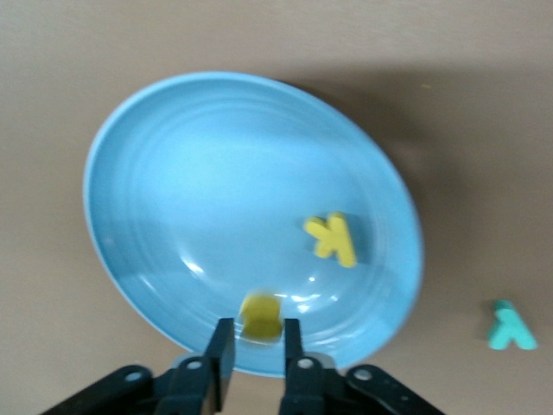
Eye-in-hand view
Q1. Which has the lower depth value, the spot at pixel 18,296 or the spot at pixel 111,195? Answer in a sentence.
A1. Of the spot at pixel 18,296 and the spot at pixel 111,195, the lower depth value goes to the spot at pixel 111,195.

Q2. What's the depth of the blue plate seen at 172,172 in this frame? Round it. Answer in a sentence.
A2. The blue plate seen at 172,172 lies at roughly 20 cm from the camera.

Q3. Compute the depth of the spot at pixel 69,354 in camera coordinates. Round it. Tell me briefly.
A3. The spot at pixel 69,354 sits 33 cm from the camera.

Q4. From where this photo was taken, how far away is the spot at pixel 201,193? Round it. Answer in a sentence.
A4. The spot at pixel 201,193 is at a depth of 20 cm.

